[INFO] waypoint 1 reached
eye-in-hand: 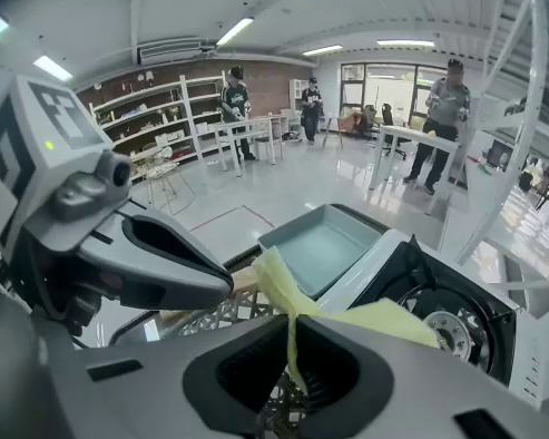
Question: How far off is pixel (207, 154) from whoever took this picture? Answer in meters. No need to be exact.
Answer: 4.0 meters

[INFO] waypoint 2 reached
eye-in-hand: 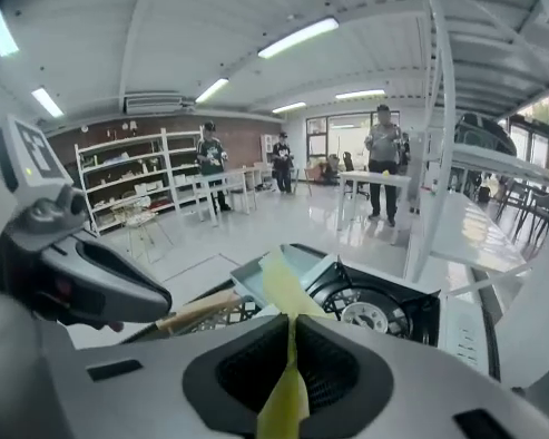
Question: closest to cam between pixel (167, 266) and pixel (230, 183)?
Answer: pixel (167, 266)

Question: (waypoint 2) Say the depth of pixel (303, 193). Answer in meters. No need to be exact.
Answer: 4.4 meters

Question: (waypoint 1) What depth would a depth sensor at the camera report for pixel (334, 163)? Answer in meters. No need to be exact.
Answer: 2.7 meters

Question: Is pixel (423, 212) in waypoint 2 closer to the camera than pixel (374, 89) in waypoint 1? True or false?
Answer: true

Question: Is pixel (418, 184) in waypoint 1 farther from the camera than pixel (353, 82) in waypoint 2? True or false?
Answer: false

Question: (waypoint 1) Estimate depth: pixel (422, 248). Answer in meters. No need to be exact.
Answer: 0.2 meters

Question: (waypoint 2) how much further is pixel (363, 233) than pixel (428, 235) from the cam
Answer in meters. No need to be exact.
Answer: 1.5 meters

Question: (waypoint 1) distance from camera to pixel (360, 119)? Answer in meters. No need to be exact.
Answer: 3.9 meters

